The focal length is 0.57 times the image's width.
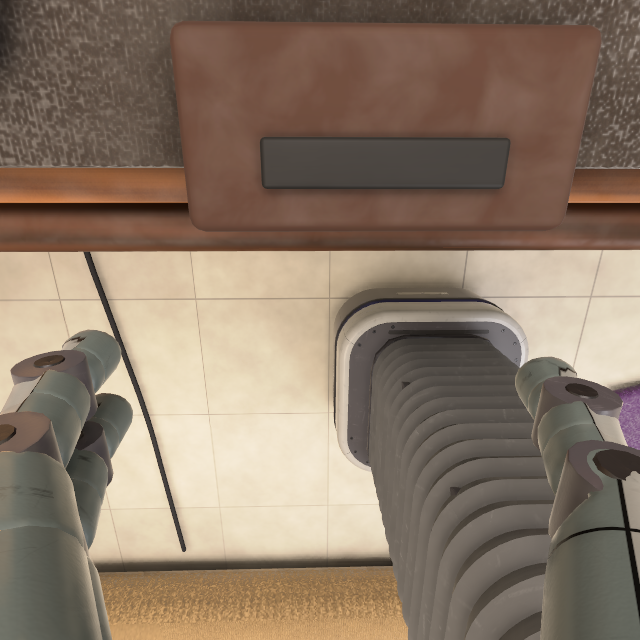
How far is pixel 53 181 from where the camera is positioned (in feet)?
1.107

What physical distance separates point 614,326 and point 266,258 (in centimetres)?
110.5

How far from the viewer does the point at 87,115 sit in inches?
11.86

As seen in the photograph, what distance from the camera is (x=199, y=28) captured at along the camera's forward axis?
24.8 centimetres

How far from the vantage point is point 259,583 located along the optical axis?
53.26 inches

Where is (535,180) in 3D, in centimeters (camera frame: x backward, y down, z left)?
(-28.3, -10.5, -16.3)

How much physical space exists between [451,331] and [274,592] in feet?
3.702

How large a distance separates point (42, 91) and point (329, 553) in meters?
1.632

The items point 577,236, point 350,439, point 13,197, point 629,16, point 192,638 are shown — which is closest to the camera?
point 629,16

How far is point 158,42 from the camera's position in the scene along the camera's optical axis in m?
0.286

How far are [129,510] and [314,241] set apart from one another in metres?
1.446

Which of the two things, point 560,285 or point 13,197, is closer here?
point 13,197

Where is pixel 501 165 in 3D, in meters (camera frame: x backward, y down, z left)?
(-0.272, -0.112, -0.131)

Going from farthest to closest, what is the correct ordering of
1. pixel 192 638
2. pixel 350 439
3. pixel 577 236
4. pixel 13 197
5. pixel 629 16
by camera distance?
pixel 192 638, pixel 350 439, pixel 577 236, pixel 13 197, pixel 629 16

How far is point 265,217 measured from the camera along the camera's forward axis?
288 millimetres

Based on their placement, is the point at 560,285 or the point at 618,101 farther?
the point at 560,285

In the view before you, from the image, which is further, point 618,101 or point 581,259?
point 581,259

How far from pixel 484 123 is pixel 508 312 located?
100.9 centimetres

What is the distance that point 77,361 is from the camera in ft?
0.315

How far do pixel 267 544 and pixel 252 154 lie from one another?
1.547 metres

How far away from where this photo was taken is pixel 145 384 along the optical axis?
47.63 inches

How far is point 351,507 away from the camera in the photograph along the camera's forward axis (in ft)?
4.594

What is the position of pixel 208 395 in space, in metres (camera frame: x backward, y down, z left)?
(-1.229, 0.247, 0.365)
